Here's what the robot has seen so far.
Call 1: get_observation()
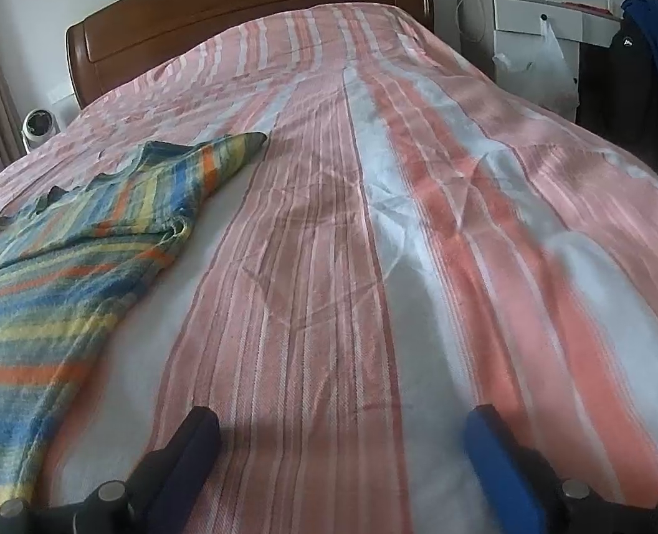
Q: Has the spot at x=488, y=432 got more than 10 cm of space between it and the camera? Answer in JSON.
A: {"estimate": false}
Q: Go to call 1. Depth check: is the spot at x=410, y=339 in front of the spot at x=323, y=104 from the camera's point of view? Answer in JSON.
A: {"estimate": true}
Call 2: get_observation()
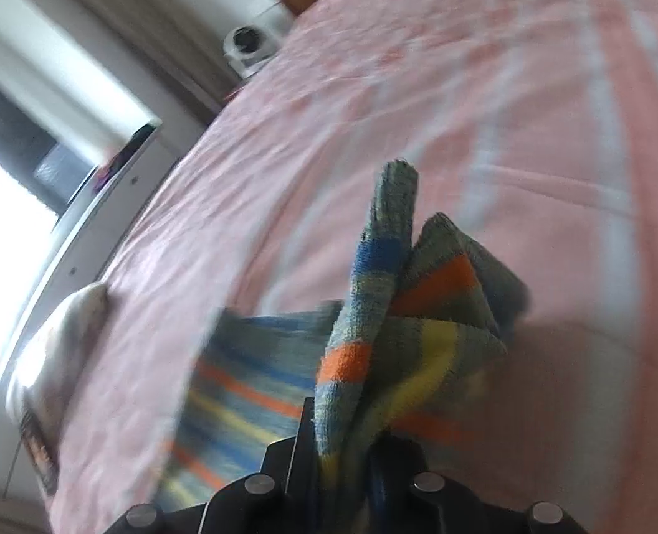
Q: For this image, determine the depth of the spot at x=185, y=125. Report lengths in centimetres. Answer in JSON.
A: {"estimate_cm": 220.1}
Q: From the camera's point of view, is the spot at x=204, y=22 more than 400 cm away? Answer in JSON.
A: {"estimate": false}
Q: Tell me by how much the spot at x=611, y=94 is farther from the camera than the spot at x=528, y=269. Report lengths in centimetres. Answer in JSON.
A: {"estimate_cm": 3.7}
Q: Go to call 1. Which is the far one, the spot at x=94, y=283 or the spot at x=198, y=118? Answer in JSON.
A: {"estimate": "spot at x=198, y=118"}
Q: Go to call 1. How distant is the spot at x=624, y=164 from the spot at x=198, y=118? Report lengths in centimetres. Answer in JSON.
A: {"estimate_cm": 55.9}
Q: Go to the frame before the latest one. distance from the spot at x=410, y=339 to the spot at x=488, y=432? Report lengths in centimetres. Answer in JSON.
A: {"estimate_cm": 4.6}
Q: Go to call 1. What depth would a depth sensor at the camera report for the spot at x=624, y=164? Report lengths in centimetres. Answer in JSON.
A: {"estimate_cm": 22.1}
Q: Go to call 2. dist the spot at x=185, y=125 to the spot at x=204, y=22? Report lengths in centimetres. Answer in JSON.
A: {"estimate_cm": 69.6}
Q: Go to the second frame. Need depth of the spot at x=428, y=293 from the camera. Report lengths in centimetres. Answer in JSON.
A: {"estimate_cm": 10.7}
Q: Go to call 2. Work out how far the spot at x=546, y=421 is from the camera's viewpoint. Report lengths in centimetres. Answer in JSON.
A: {"estimate_cm": 15.7}
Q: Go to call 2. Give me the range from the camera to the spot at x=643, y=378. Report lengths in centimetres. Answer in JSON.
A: {"estimate_cm": 13.7}
